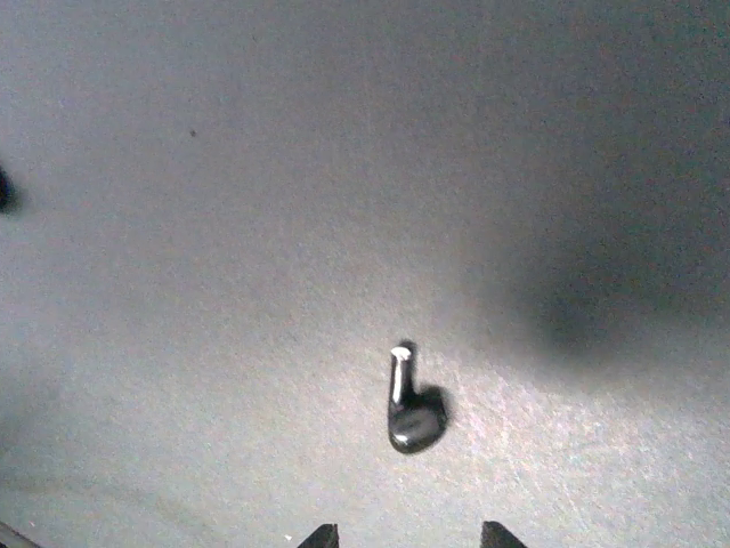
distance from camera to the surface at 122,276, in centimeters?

about 20.3 cm

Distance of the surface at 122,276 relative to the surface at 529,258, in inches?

about 6.2 in

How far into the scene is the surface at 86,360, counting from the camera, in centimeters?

about 22.1 cm

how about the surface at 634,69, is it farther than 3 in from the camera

yep

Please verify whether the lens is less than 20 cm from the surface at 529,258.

yep

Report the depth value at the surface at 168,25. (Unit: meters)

about 0.174 m

